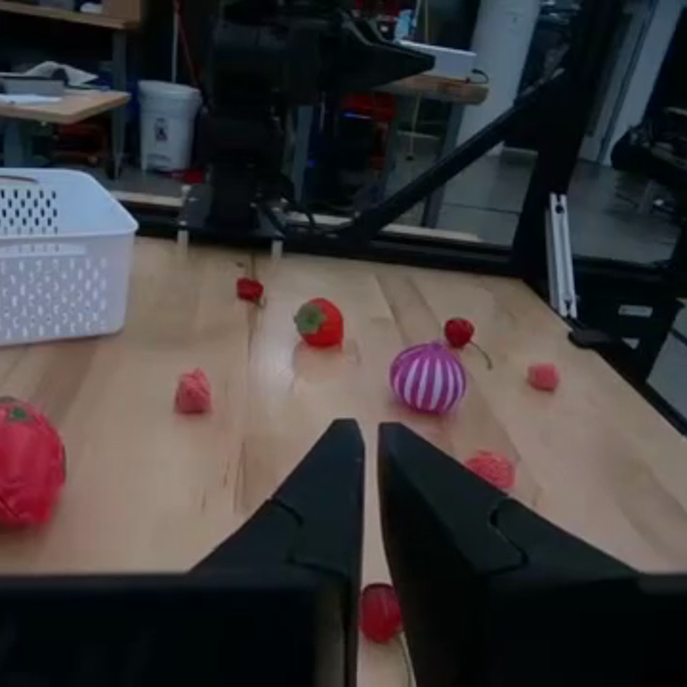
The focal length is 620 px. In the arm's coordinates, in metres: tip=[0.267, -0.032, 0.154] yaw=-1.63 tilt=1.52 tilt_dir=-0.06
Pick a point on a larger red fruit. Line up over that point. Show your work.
Larger red fruit: at (10, 468)
Going straight down, the gripper lands: below the image
Error right in the image ~ -0.133 m
Error up in the image ~ 0.146 m
Image right, in the arm's axes = (cos(yaw), sin(yaw)) = (cos(-1.63), sin(-1.63)) = (-0.059, -0.998)
Image up, in the arm's axes = (-sin(yaw), cos(yaw)) = (0.998, -0.059)
Move = error right * image right + error up * image up = -0.133 * (-0.059, -0.998) + 0.146 * (0.998, -0.059) = (0.154, 0.124) m
New position = tip + move = (0.267, -0.032) + (0.154, 0.124) = (0.421, 0.092) m
Length of the move = sqrt(0.154**2 + 0.124**2) = 0.198 m
Lined up to begin with (within 0.02 m)? 0.198 >= 0.02, so no
